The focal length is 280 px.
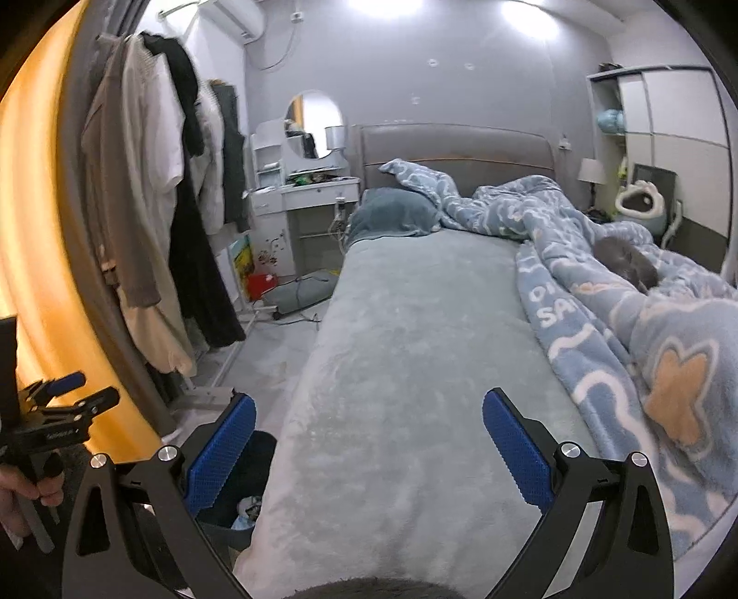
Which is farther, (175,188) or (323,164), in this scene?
(323,164)

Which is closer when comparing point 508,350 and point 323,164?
point 508,350

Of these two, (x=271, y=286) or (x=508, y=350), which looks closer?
(x=508, y=350)

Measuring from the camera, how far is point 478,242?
948 mm

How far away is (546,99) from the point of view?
1.470 m

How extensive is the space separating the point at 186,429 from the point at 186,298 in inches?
19.08

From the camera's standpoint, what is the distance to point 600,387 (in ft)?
0.803

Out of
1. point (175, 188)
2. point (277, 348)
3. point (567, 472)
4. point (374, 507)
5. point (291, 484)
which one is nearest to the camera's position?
point (567, 472)

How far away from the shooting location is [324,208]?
6.026 ft

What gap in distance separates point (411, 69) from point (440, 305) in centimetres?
199.6

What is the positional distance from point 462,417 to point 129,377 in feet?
2.979

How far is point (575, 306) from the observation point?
36.6cm

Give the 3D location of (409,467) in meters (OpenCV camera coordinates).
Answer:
(0.039, 0.152, 0.242)

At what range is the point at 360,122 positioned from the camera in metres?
1.689

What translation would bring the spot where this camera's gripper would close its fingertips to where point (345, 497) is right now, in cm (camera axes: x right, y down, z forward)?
(-2.3, 13.4, 8.9)

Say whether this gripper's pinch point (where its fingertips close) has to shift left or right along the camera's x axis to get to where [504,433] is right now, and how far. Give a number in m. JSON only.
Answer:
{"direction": "right", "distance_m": 0.048}

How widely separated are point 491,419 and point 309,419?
0.875 ft

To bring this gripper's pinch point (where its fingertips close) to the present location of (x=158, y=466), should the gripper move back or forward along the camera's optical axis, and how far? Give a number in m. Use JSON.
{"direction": "back", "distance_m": 0.075}

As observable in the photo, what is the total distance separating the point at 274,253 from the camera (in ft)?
5.918

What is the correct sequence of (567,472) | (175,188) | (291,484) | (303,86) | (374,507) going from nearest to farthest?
(567,472) < (374,507) < (291,484) < (175,188) < (303,86)

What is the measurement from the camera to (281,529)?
18.9 cm

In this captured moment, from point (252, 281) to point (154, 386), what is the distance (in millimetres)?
1098

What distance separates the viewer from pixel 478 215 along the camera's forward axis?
107.5cm

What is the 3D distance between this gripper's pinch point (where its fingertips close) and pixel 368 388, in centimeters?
23.3

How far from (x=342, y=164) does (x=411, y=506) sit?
2.009 metres

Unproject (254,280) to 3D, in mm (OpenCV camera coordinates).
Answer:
(-731, -195, 1714)

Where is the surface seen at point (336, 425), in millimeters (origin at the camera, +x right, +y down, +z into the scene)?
(-37, 131, 305)
